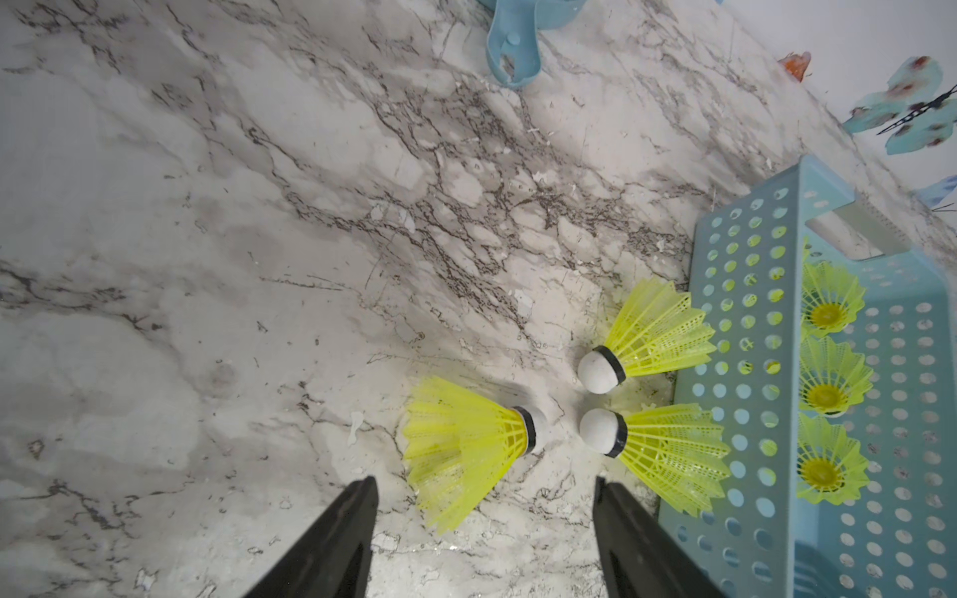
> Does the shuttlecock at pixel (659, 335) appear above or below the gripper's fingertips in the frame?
In the frame, the shuttlecock at pixel (659, 335) is above the gripper's fingertips.
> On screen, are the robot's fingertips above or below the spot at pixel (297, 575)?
In the image, the robot's fingertips are above the spot at pixel (297, 575).
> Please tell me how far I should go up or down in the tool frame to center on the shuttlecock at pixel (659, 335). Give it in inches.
Move the gripper 0.9 in down.
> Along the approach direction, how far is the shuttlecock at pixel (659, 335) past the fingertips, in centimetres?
The shuttlecock at pixel (659, 335): 11.9 cm.
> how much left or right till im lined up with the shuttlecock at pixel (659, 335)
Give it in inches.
4.4 in to the right or so.
